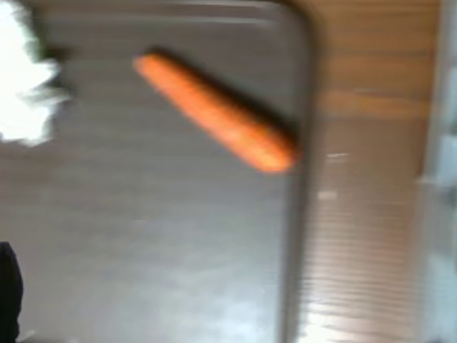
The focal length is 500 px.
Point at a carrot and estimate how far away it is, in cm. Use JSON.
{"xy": [236, 126], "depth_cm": 35.7}
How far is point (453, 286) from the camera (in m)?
0.26
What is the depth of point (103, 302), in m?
0.40
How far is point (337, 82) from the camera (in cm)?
36.5
